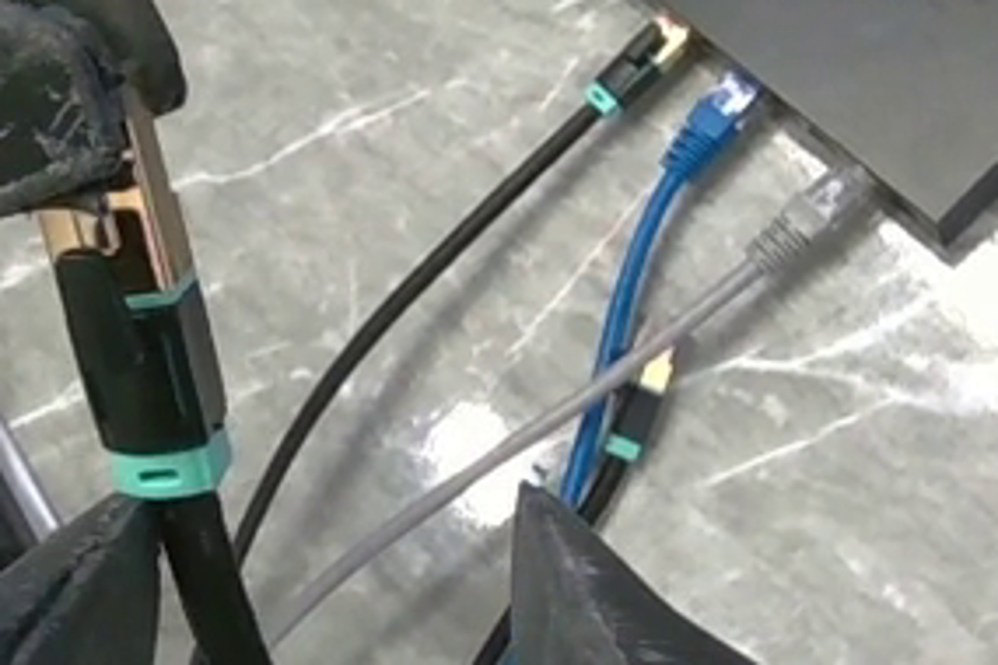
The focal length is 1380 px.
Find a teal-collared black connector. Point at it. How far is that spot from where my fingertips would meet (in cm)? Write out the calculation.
Where the fingertips would meet: pixel (326, 524), depth ~ 14.9 cm
Teal-collared black connector: pixel (145, 344), depth ~ 13.0 cm
Forward = object depth - fingertip depth = 13.0 - 14.9 = -1.9 cm
Right of the fingertips ~ -1.6 cm
Down from the fingertips ~ -1.9 cm
Total distance = sqrt(forward**2 + right**2 + down**2) = sqrt((-1.9)**2 + (-1.6)**2 + (-1.9)**2) = 3.1 cm
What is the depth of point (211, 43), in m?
0.511
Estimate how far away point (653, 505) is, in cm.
39.9
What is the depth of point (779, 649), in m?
0.375
